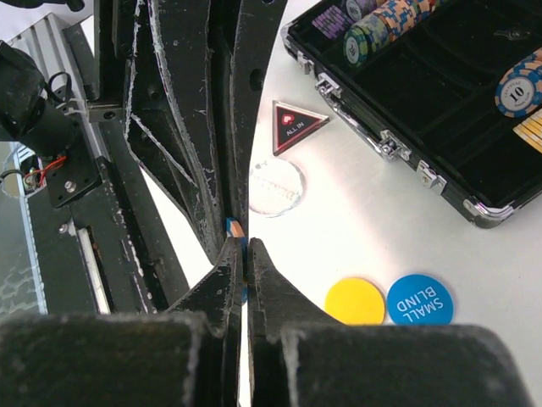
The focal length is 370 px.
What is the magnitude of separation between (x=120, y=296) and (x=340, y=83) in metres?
0.315

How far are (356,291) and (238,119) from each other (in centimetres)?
21.9

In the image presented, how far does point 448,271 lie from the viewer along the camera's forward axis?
0.311 metres

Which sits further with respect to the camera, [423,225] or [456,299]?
[423,225]

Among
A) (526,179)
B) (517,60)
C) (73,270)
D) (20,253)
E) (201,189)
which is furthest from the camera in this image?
(20,253)

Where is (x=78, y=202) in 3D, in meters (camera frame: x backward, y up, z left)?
(-0.442, 0.002, 0.241)

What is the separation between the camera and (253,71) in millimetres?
148

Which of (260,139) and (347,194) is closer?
(347,194)

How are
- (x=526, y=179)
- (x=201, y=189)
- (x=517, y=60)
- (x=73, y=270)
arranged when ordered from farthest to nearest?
(x=73, y=270) → (x=517, y=60) → (x=526, y=179) → (x=201, y=189)

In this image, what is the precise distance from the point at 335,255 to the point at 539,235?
16.3 centimetres

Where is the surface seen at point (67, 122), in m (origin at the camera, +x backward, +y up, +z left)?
(-0.462, 0.106, 0.268)

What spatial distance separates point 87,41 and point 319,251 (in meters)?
0.526

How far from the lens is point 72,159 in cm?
46.3

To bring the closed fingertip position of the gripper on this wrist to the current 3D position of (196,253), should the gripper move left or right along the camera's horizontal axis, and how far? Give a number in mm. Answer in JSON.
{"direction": "left", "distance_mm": 68}

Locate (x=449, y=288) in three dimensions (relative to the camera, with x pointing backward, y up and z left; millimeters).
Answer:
(-306, -70, -145)

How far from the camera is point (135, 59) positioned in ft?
0.472

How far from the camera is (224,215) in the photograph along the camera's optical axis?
158 mm

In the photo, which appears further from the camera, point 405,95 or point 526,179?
point 405,95

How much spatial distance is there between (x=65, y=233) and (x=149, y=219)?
111mm

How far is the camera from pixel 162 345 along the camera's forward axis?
0.103 feet

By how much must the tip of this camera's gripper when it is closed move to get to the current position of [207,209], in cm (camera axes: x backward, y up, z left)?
(-0.9, 1.4, 1.8)

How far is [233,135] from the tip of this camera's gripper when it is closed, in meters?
0.045

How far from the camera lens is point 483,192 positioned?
0.991 ft

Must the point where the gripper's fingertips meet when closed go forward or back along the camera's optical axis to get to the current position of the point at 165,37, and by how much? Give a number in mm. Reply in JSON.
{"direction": "back", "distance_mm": 27}

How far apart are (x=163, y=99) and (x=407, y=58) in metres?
0.318

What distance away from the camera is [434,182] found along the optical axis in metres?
0.307

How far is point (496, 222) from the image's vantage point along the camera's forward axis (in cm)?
28.8
